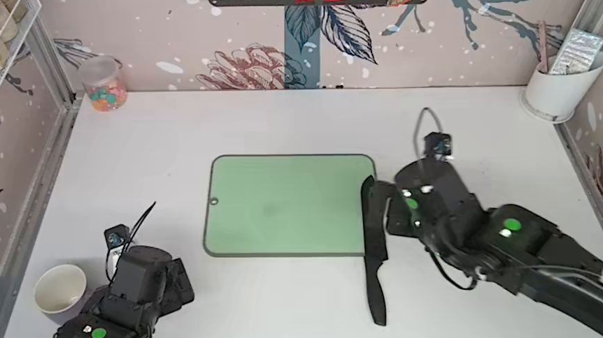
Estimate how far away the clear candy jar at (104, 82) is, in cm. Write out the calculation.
Endpoints: (98, 53), (109, 111)
Actual size ≈ 13.5 cm
Apparent size = √((109 − 98)² + (111 − 53)²) = 59 px
Focal length ≈ 510 px
Depth = focal length × actual size ÷ apparent size = 510 × 13.5 ÷ 59 = 116.7 cm
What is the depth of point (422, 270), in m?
0.929
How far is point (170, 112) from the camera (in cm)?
125.1
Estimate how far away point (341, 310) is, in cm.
90.0
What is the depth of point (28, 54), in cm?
112.4
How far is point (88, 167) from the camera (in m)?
1.099
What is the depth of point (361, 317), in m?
0.893
